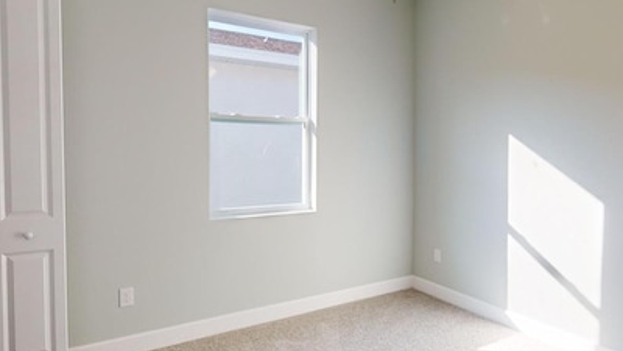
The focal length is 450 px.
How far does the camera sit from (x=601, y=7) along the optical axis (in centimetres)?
245

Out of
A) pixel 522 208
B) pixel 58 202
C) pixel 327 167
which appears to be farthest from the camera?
pixel 327 167

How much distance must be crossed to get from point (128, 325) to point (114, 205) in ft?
2.48

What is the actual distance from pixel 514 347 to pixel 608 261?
83 centimetres

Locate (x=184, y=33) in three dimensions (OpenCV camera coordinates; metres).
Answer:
(-0.81, -0.93, 3.00)

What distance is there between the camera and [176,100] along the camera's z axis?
301 centimetres

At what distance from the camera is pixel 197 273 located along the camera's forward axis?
124 inches

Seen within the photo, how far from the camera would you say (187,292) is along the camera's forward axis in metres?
3.12

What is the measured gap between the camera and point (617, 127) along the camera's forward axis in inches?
94.4

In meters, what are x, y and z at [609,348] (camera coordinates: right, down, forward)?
(1.77, 1.03, 2.49)

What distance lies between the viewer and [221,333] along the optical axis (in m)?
3.22

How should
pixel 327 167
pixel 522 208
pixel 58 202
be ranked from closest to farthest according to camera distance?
pixel 58 202
pixel 522 208
pixel 327 167

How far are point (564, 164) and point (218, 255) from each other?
94.2 inches

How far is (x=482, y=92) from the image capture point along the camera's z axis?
3.26m

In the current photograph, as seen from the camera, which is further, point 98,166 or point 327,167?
point 327,167

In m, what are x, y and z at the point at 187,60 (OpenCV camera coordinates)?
(-0.79, -0.76, 3.02)

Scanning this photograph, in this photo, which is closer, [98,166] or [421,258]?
[98,166]

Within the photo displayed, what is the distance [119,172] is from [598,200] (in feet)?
9.56

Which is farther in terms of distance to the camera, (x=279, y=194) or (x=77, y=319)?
(x=279, y=194)

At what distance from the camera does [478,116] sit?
3.30 meters

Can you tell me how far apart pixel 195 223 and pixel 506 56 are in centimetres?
247

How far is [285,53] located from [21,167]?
189 cm

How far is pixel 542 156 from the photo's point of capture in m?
2.84
